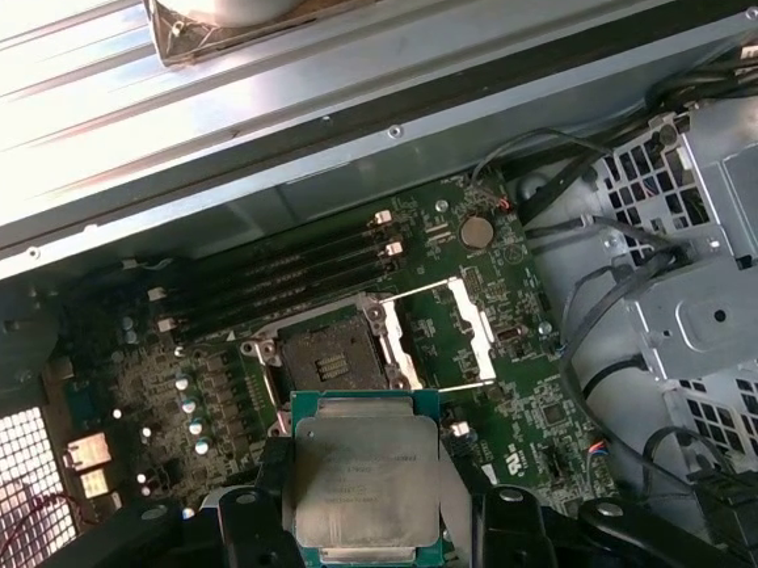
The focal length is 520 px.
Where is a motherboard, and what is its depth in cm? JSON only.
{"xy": [409, 291], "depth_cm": 32.9}
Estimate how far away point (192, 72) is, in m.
0.371
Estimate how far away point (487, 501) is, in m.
0.111
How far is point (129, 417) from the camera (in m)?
0.328
